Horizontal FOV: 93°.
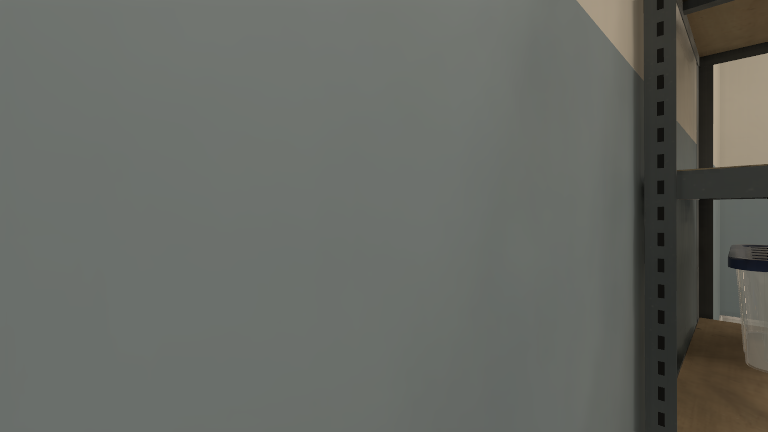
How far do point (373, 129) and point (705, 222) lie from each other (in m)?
1.452

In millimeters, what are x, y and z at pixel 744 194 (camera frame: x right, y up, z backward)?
(467, 28, -472)

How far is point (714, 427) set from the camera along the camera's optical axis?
610mm

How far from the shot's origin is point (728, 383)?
755 mm

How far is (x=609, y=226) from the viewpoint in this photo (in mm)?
442

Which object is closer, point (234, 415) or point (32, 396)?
point (32, 396)

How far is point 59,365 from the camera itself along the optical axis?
8.6 centimetres

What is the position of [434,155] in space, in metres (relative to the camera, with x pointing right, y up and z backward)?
(0.026, 0.032, -0.191)

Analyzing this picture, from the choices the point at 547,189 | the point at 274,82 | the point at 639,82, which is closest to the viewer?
the point at 274,82

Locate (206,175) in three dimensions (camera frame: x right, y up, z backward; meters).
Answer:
(-0.054, 0.012, -0.110)

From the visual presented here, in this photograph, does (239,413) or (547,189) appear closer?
(239,413)

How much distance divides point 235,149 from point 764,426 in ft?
3.024

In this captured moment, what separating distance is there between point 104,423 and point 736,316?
138.89 inches

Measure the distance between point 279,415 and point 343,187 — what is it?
0.086 metres

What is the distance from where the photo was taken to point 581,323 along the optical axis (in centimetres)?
36.6

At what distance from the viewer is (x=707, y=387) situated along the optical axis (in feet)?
2.431

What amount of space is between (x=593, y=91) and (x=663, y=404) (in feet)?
1.553

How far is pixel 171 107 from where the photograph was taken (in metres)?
0.103

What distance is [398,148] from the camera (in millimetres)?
171

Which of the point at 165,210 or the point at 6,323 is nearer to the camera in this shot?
the point at 6,323

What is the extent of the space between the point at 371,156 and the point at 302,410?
0.340 feet

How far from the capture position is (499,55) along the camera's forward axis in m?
0.242

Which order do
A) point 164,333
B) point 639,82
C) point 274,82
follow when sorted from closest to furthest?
point 164,333, point 274,82, point 639,82
